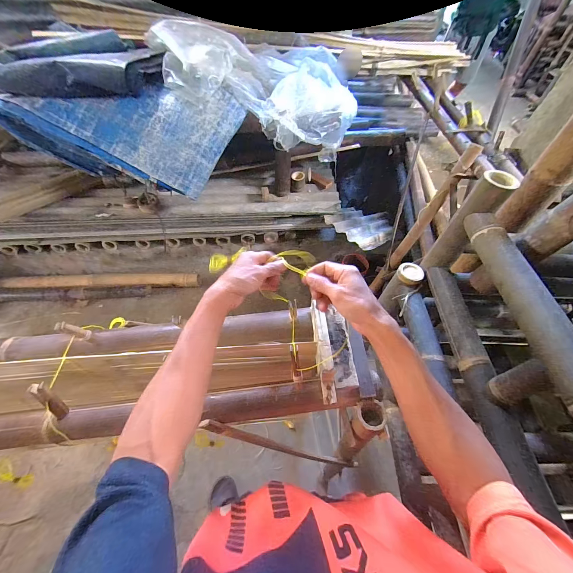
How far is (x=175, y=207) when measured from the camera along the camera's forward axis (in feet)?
4.104

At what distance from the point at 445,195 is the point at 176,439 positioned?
44.79 inches

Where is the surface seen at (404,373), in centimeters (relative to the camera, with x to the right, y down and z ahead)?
(13.7, 10.1, 31.3)

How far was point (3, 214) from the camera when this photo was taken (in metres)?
1.133

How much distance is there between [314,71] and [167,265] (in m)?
1.211

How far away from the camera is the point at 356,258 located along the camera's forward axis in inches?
60.08

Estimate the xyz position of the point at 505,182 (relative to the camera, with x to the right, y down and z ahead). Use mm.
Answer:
(494, -235, 611)

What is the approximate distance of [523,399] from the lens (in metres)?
0.553

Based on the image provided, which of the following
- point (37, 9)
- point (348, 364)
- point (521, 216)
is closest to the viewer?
point (348, 364)

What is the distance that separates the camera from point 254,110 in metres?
1.051

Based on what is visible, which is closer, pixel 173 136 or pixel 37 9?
pixel 173 136

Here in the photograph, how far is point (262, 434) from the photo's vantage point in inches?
45.02

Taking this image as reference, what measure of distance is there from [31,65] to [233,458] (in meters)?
1.537

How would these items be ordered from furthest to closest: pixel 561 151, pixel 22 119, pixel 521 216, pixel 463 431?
1. pixel 22 119
2. pixel 521 216
3. pixel 561 151
4. pixel 463 431

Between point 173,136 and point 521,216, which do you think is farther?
point 173,136

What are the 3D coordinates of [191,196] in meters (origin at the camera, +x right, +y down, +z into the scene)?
(-0.382, -0.363, 1.091)

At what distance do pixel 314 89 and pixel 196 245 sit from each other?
907 millimetres

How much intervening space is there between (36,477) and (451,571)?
1507mm

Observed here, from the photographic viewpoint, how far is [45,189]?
124.2cm

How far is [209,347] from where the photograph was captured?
13.11 inches

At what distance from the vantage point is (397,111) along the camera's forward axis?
1.664 metres

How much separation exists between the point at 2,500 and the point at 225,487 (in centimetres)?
84.0

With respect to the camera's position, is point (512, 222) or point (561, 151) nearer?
point (561, 151)
